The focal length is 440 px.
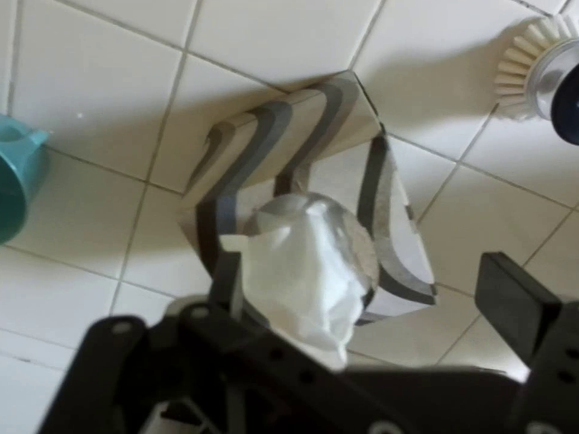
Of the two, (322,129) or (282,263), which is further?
(322,129)

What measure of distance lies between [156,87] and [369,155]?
18.6cm

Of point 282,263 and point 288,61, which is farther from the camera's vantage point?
point 288,61

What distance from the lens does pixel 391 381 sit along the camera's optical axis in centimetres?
9.3

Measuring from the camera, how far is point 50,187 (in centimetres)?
36.1

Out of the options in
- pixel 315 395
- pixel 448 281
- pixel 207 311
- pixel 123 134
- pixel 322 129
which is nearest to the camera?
pixel 315 395

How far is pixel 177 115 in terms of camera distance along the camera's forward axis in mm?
330

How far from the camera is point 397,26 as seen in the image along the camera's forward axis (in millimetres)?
297

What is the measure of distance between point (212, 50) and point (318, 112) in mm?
99

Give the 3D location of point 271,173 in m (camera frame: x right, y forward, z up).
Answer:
(-0.009, 0.219, 0.022)

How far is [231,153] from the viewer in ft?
0.855

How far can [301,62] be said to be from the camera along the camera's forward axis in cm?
30.9

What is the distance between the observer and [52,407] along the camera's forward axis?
8.3 centimetres

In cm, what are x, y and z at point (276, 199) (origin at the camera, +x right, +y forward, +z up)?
(-0.6, 21.7, 0.9)

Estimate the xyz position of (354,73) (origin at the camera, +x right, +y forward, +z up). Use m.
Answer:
(0.045, 0.304, 0.098)

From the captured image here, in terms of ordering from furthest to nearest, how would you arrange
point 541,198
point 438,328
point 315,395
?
point 438,328
point 541,198
point 315,395

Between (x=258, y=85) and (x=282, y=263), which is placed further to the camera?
(x=258, y=85)

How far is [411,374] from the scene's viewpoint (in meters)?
0.095

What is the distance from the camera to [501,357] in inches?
18.18

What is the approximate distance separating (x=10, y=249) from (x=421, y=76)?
0.376 meters

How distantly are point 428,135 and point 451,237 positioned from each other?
0.326 feet

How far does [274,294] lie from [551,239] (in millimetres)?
303

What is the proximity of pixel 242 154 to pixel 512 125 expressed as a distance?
0.688 ft
